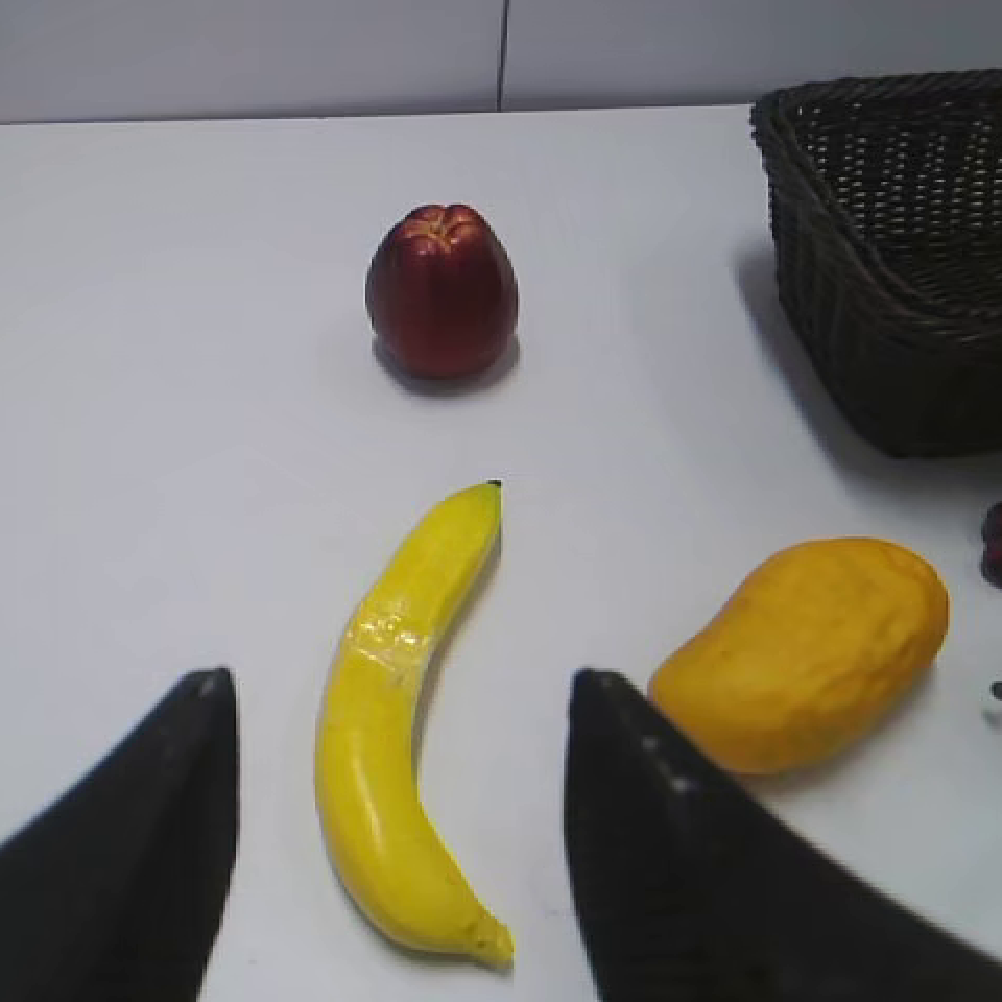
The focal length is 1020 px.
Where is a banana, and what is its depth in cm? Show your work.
Pixel: (403, 723)
Opposite edges: (405, 537), (416, 952)
Span in the image = sqrt((416 - 405)^2 + (952 - 537)^2) = 415 px
True span ≈ 15.1 cm
Depth = focal length * true span / span in the image = 1020 * 15.1 / 415 = 37.1 cm
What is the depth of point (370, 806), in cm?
32.4
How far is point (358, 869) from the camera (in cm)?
31.6
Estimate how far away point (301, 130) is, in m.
0.671
